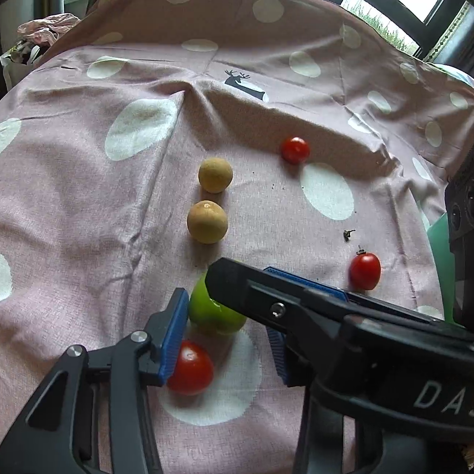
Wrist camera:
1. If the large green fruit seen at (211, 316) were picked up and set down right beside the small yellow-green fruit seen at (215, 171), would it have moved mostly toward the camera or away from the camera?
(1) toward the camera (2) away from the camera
2
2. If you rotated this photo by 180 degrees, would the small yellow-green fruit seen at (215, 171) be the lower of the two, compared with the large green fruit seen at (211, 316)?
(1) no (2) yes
2
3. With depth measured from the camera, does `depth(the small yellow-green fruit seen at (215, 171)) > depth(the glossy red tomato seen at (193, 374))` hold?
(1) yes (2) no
1
